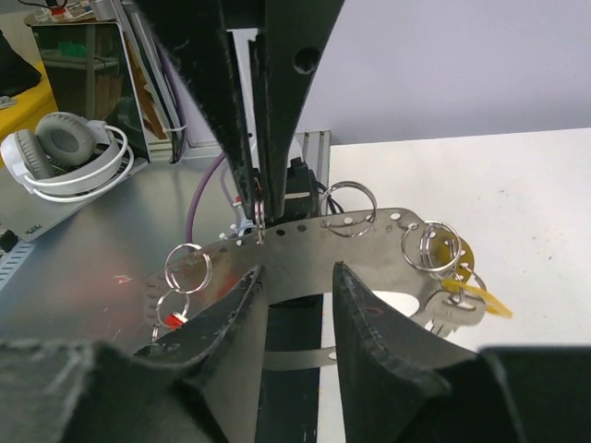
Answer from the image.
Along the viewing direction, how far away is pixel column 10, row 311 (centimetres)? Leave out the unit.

53.0

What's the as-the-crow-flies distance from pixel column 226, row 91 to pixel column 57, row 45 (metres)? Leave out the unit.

0.805

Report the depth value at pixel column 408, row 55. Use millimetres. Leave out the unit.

663

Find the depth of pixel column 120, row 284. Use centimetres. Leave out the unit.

53.8

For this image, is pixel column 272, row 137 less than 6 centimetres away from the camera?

no

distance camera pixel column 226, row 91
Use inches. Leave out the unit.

4.7

